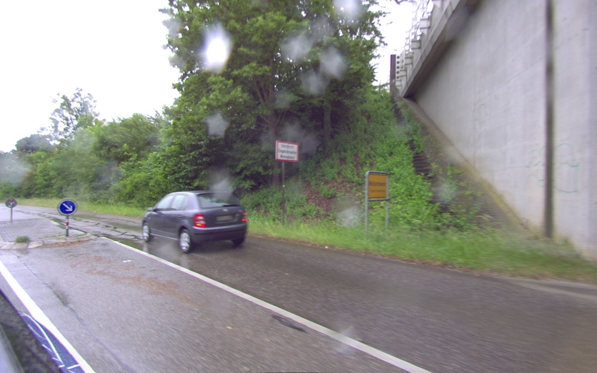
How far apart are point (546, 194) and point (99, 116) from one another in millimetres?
48414

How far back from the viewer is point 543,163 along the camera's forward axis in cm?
709

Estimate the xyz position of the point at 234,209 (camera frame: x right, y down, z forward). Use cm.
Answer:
(-152, 61, 789)

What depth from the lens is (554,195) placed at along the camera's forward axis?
22.2 ft

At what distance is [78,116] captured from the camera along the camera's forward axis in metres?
38.1

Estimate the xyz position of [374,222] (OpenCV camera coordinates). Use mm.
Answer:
(2414, 1068, 9284)

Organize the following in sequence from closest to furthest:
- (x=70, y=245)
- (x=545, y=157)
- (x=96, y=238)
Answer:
(x=545, y=157) → (x=70, y=245) → (x=96, y=238)

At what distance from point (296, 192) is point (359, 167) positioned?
3115 mm

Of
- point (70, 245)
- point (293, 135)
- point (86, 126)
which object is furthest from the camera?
point (86, 126)

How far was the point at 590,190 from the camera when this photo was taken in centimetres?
575

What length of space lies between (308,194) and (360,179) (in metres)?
2.39

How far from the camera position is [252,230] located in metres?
6.81

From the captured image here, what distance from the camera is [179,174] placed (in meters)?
16.4

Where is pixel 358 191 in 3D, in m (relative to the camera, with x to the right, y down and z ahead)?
(2.58, 0.23, 12.34)

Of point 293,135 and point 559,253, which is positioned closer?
point 559,253

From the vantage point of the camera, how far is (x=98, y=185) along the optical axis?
25356mm

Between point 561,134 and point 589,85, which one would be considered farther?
point 561,134

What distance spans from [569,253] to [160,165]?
62.0ft

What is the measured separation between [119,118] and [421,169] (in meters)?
25.7

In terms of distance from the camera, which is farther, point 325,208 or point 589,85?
point 325,208

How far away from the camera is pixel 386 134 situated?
16207 mm

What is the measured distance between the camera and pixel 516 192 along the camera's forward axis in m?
8.37

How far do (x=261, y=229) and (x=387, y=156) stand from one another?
8.18 metres
